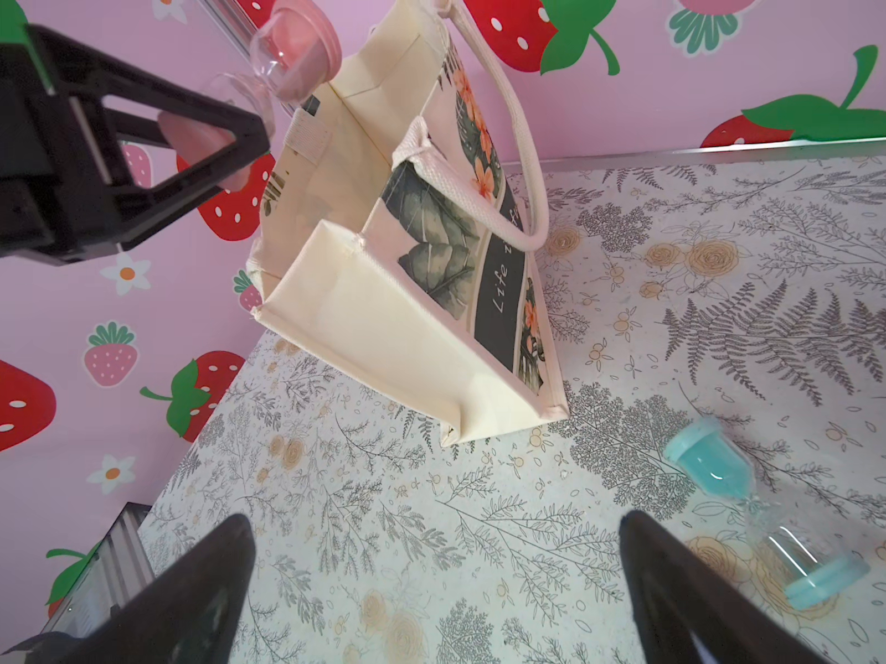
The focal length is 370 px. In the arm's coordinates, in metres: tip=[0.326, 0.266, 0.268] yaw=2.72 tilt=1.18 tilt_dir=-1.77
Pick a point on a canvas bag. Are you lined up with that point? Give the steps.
Canvas bag: at (393, 273)
Spot straight below the gripper: (602, 603)
Error right in the image ≈ -0.040 m
Error up in the image ≈ 0.130 m
Image right, in the arm's axes = (cos(yaw), sin(yaw)) = (cos(2.72), sin(2.72)) = (-0.912, 0.409)
Image up, in the arm's axes = (-sin(yaw), cos(yaw)) = (-0.409, -0.912)
Move = error right × image right + error up × image up = -0.040 × (-0.912, 0.409) + 0.130 × (-0.409, -0.912) = (-0.017, -0.135) m
Goal = tip + move = (0.326, 0.266) + (-0.017, -0.135) = (0.309, 0.131) m
Distance to move = √((-0.017)² + (-0.135)²) = 0.136 m
Lined up (within 0.02 m)? 0.136 ≥ 0.02, so no
